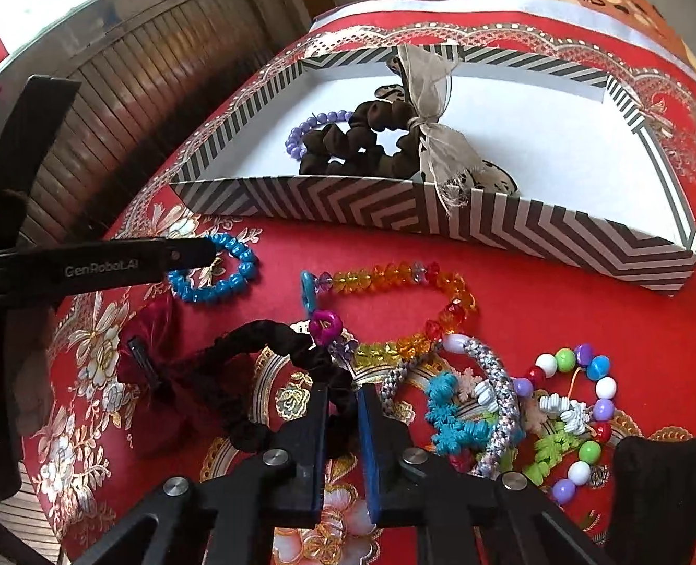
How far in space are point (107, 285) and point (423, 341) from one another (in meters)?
0.132

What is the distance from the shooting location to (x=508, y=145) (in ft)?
0.619

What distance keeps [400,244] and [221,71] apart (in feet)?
1.918

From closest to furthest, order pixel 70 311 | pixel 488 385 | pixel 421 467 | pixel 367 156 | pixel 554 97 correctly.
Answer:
pixel 421 467 → pixel 488 385 → pixel 367 156 → pixel 554 97 → pixel 70 311

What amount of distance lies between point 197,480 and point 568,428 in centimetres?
16.5

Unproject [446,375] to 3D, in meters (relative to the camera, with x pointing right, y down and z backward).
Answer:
(0.038, 0.035, -0.117)

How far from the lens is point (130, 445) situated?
141 millimetres

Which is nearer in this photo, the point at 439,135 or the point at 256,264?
the point at 439,135

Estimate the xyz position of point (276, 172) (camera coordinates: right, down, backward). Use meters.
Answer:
(-0.053, -0.085, -0.233)

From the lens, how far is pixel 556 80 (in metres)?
0.213

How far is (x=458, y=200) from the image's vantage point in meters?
0.128

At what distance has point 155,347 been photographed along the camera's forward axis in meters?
0.158

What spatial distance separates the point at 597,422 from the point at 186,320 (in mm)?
219

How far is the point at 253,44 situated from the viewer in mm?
533

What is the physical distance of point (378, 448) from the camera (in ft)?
0.255

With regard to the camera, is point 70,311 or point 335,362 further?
point 70,311

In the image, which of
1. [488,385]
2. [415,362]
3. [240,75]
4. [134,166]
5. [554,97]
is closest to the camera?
[488,385]

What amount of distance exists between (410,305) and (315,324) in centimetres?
4.4

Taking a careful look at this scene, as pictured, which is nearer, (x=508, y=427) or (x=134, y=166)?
(x=508, y=427)

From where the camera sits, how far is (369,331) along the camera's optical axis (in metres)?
0.144

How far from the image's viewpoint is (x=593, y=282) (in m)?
0.124

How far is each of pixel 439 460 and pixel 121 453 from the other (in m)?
0.184

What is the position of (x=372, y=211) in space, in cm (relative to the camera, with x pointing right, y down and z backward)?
(1.2, -3.6, -15.9)
